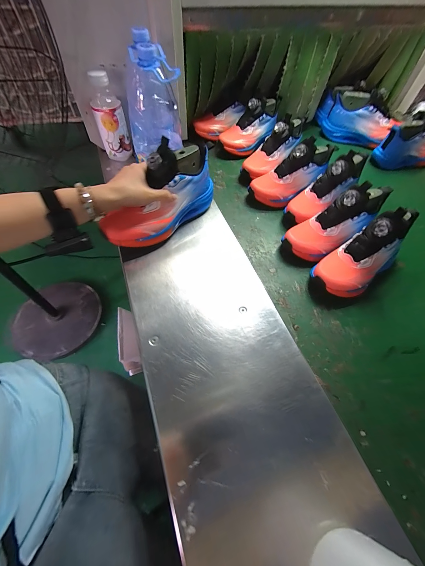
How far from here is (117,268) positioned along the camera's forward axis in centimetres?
129.8

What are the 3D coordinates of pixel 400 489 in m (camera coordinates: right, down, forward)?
(0.248, 0.272, 0.305)

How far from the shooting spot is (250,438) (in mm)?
300

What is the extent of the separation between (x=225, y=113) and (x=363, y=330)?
0.718 m

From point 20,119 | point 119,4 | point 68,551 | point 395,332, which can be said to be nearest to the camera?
point 68,551

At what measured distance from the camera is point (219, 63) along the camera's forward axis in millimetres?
608

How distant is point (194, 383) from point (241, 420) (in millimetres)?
81

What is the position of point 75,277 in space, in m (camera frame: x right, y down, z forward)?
(-0.736, -0.032, 1.240)

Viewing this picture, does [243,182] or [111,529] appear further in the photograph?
[243,182]

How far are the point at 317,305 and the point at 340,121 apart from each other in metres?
0.676

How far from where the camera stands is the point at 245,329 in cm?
38.8

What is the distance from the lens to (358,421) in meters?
0.342

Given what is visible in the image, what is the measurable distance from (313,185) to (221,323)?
1.331 feet

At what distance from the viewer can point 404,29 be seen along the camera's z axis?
674 millimetres

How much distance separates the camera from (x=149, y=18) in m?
0.500

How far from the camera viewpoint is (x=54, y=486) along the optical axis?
31.5 centimetres

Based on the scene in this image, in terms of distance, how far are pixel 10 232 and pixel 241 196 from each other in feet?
1.631

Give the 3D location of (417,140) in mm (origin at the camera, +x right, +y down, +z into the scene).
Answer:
(586, -408, 661)

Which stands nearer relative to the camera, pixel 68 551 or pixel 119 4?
pixel 68 551

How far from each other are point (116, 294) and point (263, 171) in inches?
38.66

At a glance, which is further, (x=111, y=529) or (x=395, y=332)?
(x=395, y=332)

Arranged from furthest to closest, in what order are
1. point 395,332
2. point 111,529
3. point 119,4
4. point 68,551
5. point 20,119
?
point 20,119 > point 119,4 > point 395,332 > point 111,529 > point 68,551

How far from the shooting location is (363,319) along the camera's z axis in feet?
1.428
